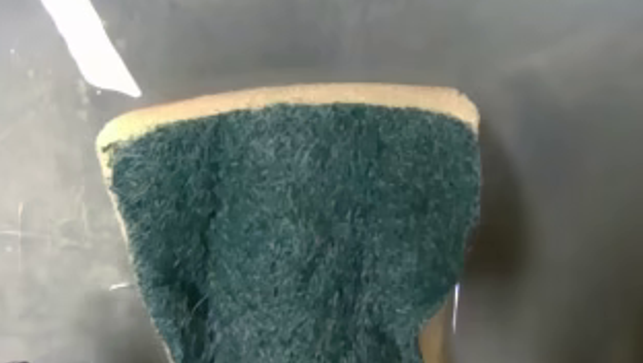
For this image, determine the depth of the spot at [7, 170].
4.6 in

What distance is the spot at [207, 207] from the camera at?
3.4 in

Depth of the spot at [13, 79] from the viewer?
4.5 in

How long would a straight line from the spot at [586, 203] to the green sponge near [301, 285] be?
2.2 in

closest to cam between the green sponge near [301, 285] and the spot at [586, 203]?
The green sponge near [301, 285]

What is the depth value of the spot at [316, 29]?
4.4 in

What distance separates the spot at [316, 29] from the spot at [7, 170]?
2.2 in

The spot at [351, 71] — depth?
4.5 in

